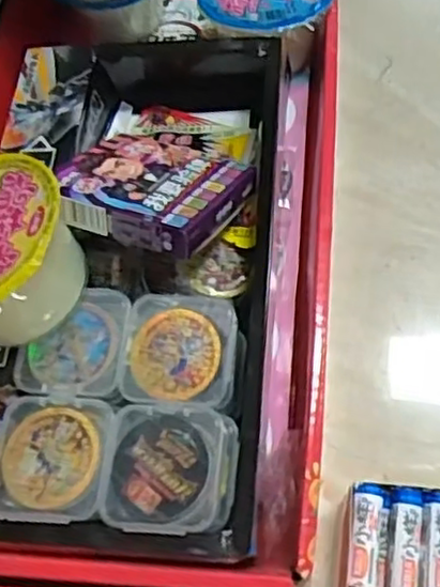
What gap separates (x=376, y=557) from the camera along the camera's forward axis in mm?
385

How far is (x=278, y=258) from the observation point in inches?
17.11

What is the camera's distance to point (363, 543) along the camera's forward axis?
386 mm

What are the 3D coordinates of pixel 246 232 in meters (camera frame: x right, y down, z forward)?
(0.016, -0.037, 0.420)

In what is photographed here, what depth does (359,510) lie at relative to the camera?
1.290ft

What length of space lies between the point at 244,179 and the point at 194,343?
0.103 metres

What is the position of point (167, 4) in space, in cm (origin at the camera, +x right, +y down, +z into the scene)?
(-4.3, -23.6, 56.0)

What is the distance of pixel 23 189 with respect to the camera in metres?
0.349

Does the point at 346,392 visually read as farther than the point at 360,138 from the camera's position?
No

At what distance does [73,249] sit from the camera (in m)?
0.384

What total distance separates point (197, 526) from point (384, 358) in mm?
190

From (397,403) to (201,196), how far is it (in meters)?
0.191

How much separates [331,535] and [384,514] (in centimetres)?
4.3

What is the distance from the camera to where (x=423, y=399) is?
46.2 cm

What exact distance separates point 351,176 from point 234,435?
0.242 metres

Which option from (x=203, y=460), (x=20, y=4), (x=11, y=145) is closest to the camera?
(x=203, y=460)

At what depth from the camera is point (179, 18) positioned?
1.823 ft

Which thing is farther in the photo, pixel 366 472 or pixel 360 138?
pixel 360 138

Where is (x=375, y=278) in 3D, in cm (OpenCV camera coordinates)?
(10.9, -1.1, 49.4)

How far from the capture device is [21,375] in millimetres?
374

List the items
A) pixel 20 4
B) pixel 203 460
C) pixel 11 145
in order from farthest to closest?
pixel 20 4 > pixel 11 145 > pixel 203 460

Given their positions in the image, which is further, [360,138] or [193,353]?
[360,138]

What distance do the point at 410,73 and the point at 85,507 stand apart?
0.415 meters
